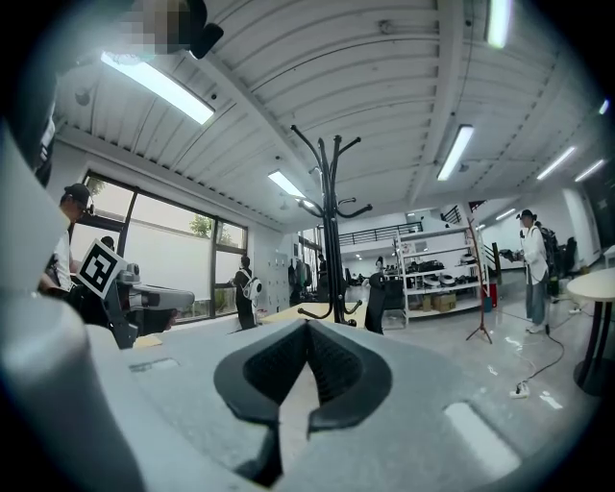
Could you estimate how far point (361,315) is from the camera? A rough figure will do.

I'd say 127cm.

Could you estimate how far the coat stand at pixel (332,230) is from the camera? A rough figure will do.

I'd say 45cm.

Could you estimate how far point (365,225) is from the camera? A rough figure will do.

I'd say 571cm.

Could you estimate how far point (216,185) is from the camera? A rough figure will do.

I'd say 232cm.

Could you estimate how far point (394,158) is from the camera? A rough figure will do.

I'd say 192cm.

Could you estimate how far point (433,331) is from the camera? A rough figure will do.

I'd say 178cm.

